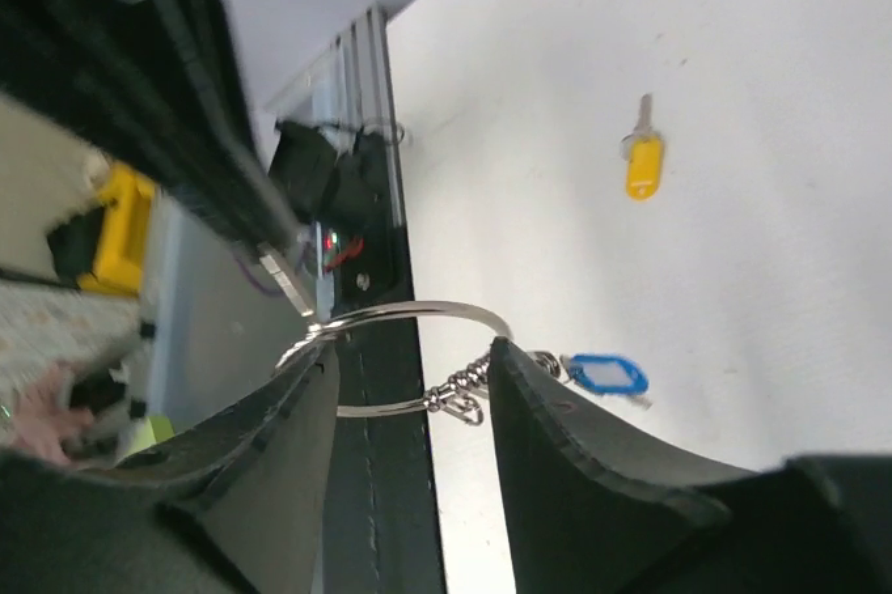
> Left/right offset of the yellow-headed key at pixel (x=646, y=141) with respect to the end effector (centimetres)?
16.6 cm to the right
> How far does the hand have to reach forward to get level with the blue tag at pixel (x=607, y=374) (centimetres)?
11.3 cm
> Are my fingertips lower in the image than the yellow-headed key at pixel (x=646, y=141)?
yes
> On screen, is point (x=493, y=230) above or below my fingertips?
above
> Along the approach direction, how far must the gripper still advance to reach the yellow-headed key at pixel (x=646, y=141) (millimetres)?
255 mm
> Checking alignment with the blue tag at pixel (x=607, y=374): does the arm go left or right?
right
